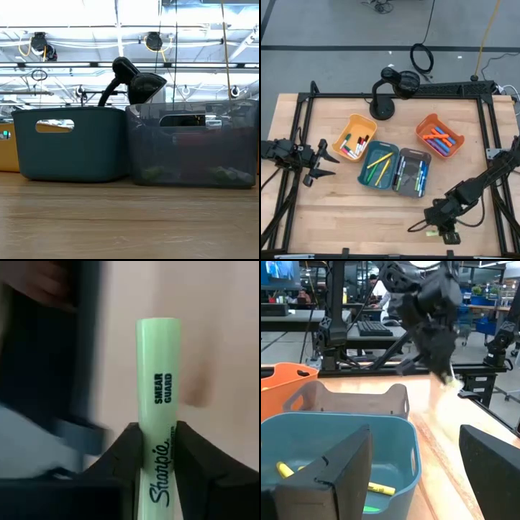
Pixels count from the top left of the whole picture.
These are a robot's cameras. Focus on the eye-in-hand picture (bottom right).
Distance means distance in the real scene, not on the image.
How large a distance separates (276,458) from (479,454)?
314 millimetres

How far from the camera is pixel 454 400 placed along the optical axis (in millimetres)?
598

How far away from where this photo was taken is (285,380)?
0.569m

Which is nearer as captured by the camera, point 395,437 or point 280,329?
point 395,437

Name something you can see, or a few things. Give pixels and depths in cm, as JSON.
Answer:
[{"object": "teal bin", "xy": [311, 437], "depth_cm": 34.3}]

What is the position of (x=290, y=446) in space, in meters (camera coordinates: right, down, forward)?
(-0.145, 0.081, 0.339)

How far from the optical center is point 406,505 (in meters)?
0.247

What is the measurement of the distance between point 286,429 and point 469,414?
38.2 centimetres

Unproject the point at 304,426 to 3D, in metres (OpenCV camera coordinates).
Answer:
(-0.124, 0.052, 0.337)

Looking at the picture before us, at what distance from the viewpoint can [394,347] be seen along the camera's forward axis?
2.476 ft

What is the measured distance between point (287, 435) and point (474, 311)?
5173 mm

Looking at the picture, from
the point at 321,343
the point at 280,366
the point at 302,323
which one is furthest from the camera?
the point at 302,323

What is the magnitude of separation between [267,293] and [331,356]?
1.936ft

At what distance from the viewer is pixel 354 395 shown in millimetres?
483

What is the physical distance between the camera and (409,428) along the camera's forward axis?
0.318 meters

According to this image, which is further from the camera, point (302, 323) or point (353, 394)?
point (302, 323)

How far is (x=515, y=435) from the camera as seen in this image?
448 mm

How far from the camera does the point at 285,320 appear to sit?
3.367 ft
